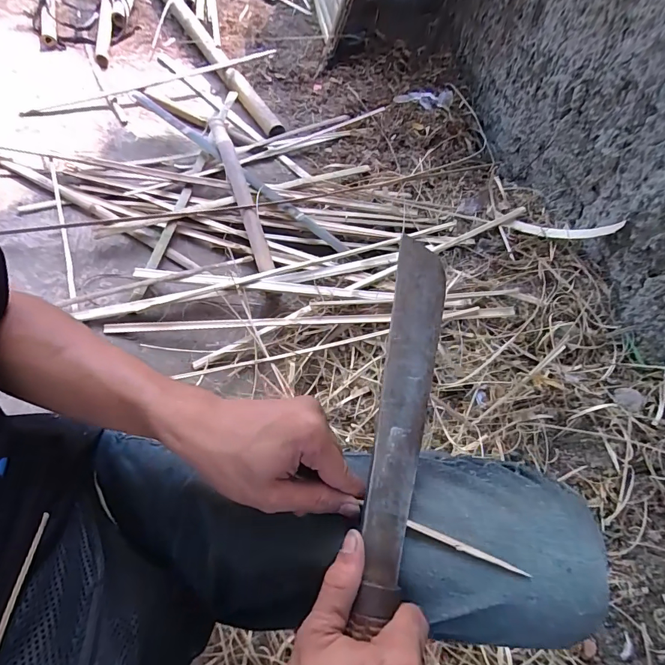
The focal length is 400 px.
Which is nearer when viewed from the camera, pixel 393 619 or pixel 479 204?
pixel 393 619

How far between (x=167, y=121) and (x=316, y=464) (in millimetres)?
1342

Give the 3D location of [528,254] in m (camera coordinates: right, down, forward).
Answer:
(0.496, -0.198, 1.000)

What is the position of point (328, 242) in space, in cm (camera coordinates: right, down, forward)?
(-1.0, -24.0, 105.9)

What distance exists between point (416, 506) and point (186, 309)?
0.765 meters

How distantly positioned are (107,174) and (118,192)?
72 mm

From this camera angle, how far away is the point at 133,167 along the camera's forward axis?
111.2cm

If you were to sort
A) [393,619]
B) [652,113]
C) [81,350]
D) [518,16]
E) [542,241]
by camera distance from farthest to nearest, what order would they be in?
[518,16], [542,241], [652,113], [81,350], [393,619]

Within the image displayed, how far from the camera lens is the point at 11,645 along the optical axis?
0.258m

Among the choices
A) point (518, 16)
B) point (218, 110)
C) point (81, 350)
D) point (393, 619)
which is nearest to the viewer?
point (393, 619)

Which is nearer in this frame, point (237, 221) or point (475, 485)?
point (475, 485)

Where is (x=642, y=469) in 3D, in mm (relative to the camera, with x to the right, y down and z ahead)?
(585, 259, 746)

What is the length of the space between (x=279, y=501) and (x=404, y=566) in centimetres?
9.8

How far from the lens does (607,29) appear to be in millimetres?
905

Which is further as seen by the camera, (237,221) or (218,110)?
(218,110)

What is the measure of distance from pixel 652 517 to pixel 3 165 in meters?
1.718

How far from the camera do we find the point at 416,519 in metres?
0.281

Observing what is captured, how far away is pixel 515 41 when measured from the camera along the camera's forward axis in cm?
119.3

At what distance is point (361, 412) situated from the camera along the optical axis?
0.816 m

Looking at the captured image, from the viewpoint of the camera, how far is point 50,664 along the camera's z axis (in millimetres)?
258

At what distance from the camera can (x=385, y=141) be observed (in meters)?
1.289

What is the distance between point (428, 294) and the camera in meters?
0.340

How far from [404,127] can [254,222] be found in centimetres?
66.2
